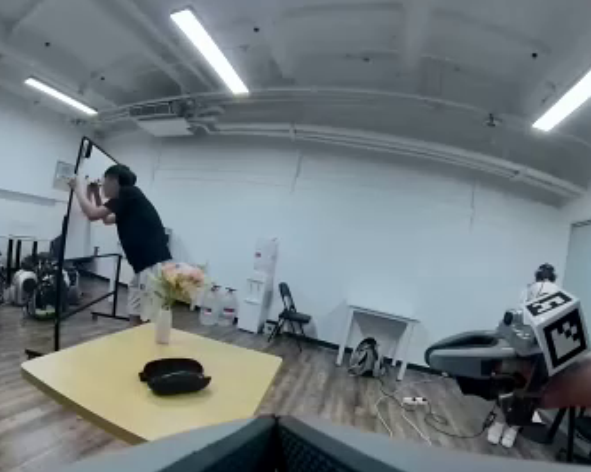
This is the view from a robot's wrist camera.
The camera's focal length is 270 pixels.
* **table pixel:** 135,410
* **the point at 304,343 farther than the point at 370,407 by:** 153 centimeters
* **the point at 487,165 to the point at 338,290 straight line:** 263 centimeters
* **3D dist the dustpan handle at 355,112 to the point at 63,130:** not found
